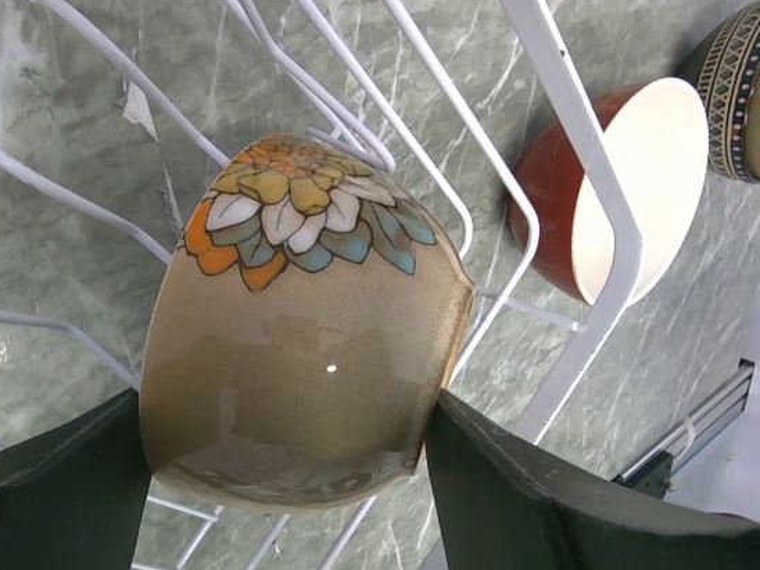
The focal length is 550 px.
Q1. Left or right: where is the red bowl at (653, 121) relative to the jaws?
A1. Right.

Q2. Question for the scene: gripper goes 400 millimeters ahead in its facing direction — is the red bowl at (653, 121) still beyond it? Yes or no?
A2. No.

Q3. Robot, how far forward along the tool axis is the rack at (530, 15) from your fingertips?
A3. About 55 millimeters.

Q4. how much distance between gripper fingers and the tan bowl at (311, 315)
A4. About 43 millimeters.

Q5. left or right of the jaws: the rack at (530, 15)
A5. Right.

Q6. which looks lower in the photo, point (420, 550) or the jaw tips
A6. Point (420, 550).

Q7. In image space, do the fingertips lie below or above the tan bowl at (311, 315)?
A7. Below.

